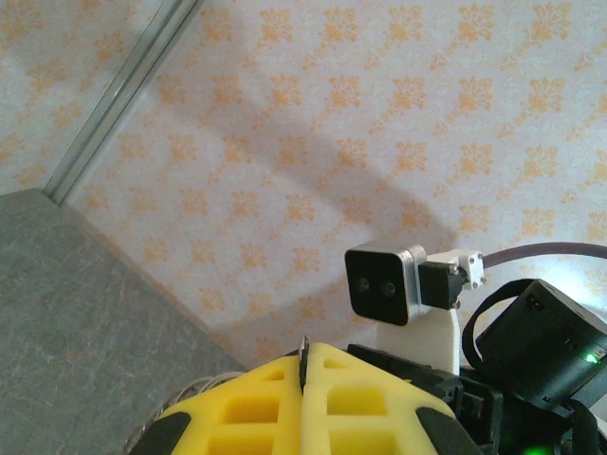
* **deeper object, pixel (221, 344) vs pixel (601, 115):** Pixel (221, 344).
* **depth order pixel (413, 394) vs pixel (123, 306) - farther:** Pixel (123, 306).
* **distance from camera to pixel (113, 136):** 640mm.
* **pixel (481, 187) z distance from camera:** 575mm.
* **distance from camera to pixel (318, 72):** 566mm.
